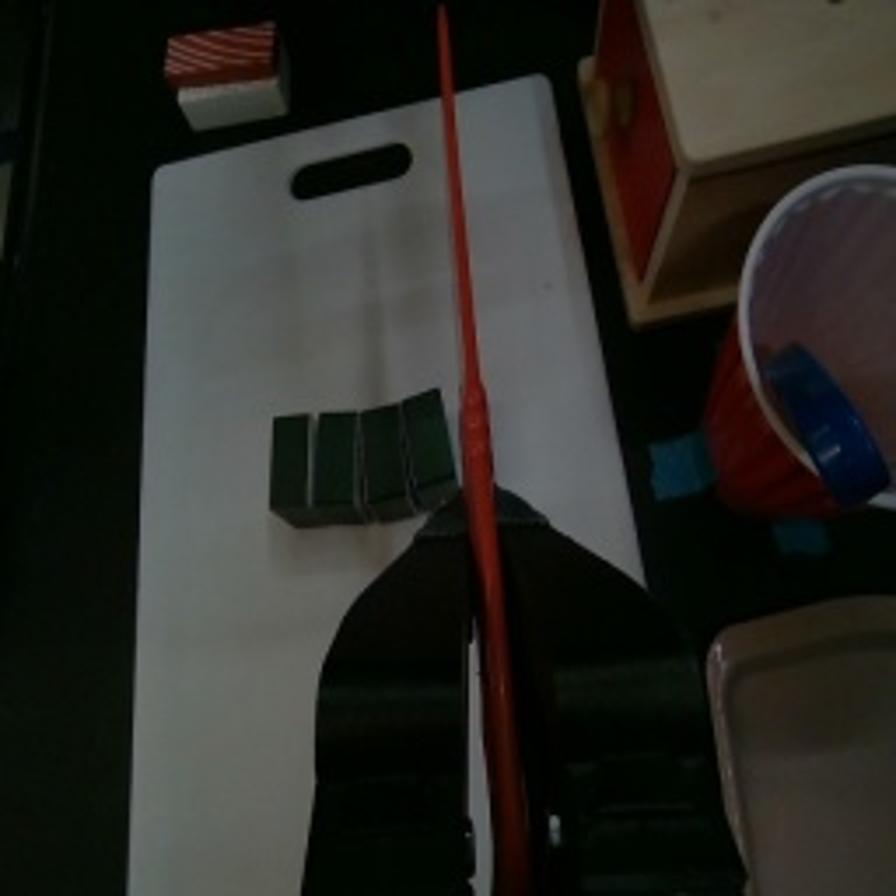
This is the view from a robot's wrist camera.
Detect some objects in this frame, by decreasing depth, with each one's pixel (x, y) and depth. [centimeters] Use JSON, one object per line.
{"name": "red and white block", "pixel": [229, 75], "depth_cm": 36.8}
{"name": "white cutting board", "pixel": [264, 306], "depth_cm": 34.9}
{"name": "green block", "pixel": [292, 435], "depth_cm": 29.2}
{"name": "green block", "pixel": [337, 488], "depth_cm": 27.9}
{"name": "green block", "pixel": [386, 488], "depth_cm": 27.4}
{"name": "green block", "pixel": [428, 449], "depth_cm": 27.3}
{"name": "white tray", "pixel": [803, 698], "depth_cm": 25.9}
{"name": "red cup", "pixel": [820, 267], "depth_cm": 23.8}
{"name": "wooden box", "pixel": [701, 113], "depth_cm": 22.3}
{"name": "blue ring", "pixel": [820, 414], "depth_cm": 14.6}

